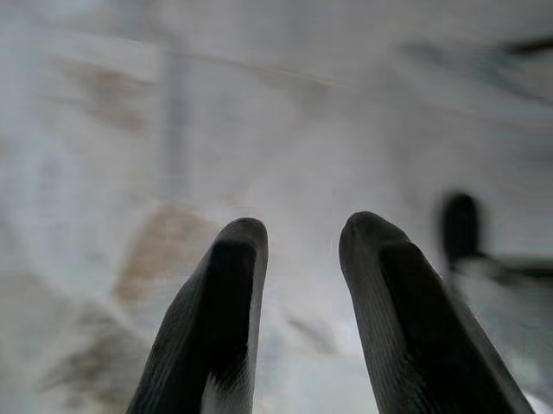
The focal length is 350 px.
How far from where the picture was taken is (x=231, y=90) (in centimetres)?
81.0

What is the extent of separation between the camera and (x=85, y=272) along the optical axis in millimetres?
891

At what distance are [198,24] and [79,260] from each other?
0.65 meters

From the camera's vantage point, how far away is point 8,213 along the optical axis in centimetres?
96.5

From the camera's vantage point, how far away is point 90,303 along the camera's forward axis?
89.2 centimetres

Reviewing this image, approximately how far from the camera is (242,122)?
2.642 feet

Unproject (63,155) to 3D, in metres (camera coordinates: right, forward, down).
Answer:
(-0.553, 0.895, -0.134)

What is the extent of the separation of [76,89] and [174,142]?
306mm

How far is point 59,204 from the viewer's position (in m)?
0.91

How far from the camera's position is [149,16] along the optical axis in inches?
32.51

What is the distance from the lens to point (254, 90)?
2.650 ft

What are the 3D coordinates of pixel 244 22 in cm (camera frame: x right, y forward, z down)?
(-7.9, 81.1, -43.1)

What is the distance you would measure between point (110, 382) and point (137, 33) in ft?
2.84

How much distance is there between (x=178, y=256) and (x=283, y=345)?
12.29 inches

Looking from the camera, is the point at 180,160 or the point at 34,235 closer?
the point at 180,160

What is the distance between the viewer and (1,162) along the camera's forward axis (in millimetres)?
964

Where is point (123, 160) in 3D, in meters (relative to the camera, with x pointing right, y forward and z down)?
(-0.375, 0.847, -0.114)

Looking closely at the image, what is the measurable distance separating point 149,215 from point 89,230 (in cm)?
18.3

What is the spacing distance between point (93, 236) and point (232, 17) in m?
0.63

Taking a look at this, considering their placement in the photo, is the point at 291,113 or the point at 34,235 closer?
the point at 291,113
